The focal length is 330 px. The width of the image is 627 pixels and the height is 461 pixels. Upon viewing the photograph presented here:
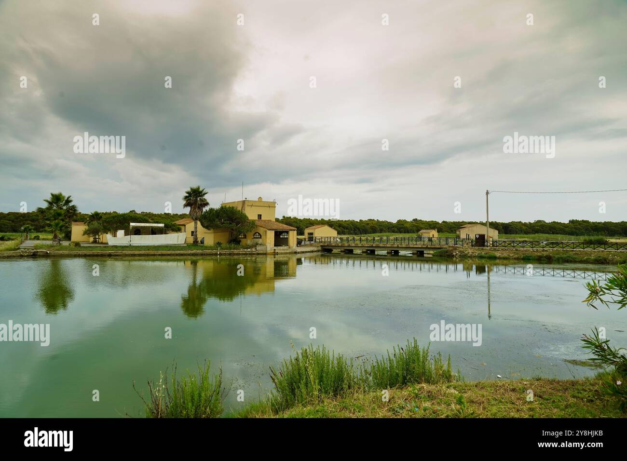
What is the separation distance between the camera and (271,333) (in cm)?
898

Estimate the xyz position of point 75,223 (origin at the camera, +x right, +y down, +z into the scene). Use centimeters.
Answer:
(-2942, -87, 4034)

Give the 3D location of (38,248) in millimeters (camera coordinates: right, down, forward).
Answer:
(-26327, 1687, 31219)

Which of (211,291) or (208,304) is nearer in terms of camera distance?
(208,304)

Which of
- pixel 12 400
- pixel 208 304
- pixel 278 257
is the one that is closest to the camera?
pixel 12 400

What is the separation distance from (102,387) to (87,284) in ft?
41.8

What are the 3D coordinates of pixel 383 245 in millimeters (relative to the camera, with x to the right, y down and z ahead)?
(9096, 1907, 42219)

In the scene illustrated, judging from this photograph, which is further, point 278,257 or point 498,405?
point 278,257

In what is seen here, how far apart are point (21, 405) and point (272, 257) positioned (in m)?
30.8

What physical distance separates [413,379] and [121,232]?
40183 millimetres

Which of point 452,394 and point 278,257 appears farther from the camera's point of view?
point 278,257

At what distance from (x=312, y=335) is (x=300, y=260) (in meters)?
24.6

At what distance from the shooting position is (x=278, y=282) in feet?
61.2

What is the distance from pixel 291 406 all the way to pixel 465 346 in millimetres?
5158

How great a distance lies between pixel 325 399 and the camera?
4.30 meters

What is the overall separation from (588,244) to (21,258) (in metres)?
52.4

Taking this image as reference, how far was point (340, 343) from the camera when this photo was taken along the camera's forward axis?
318 inches

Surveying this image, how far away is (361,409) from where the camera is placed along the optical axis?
3939 millimetres

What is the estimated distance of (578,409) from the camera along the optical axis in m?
3.72

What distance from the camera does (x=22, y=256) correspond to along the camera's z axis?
93.2 feet

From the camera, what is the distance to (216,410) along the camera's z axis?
14.3ft

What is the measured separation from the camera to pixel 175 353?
7.32m

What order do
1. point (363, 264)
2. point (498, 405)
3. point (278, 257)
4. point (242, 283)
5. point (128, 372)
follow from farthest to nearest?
point (278, 257)
point (363, 264)
point (242, 283)
point (128, 372)
point (498, 405)
